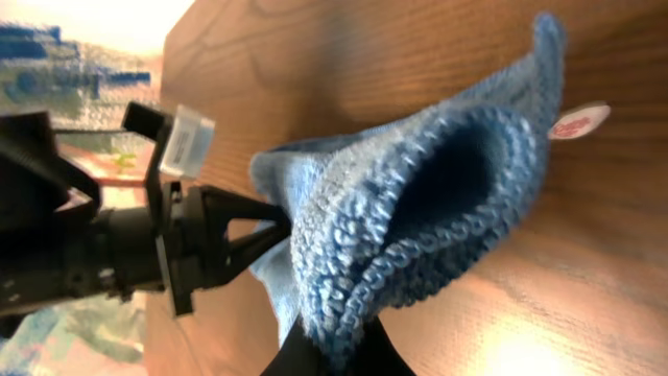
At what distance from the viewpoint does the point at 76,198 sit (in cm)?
21.4

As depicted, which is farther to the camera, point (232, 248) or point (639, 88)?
point (232, 248)

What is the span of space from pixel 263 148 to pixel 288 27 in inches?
4.89

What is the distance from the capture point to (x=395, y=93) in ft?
0.718

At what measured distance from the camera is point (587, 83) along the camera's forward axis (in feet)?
0.447

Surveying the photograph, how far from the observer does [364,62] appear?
9.58 inches

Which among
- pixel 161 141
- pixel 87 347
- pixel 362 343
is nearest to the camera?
pixel 362 343

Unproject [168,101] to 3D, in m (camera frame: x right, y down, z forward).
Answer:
(-0.357, -0.186, 0.740)

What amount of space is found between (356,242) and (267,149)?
294 millimetres

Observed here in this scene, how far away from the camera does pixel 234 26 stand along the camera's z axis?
1.482ft

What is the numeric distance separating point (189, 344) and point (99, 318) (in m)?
0.683

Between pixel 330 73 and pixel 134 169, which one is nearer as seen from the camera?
pixel 330 73

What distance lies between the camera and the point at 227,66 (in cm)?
46.6

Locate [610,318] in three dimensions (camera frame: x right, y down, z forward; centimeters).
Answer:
(10.6, 5.0, 12.7)

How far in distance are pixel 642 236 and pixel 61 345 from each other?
4.257 ft

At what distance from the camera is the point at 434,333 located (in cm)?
18.7

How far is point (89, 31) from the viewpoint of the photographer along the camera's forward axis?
36.19 inches
